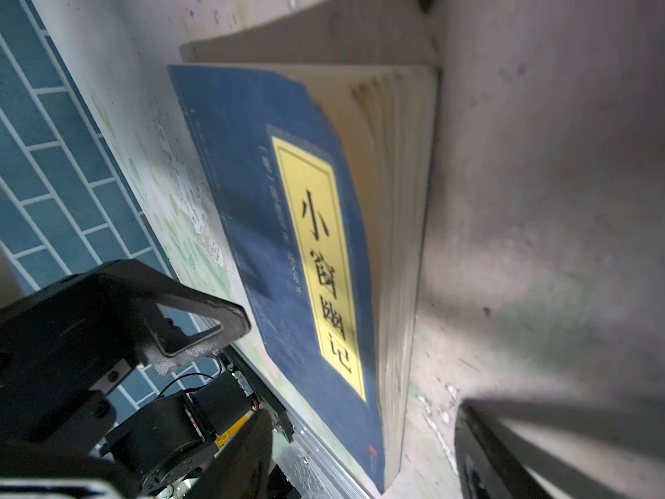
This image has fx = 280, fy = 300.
The depth of the spot at x=98, y=161 is 50.1 cm.
The depth of the spot at x=193, y=451 is 32.3 cm.
The depth of the spot at x=273, y=33 is 8.3 cm.
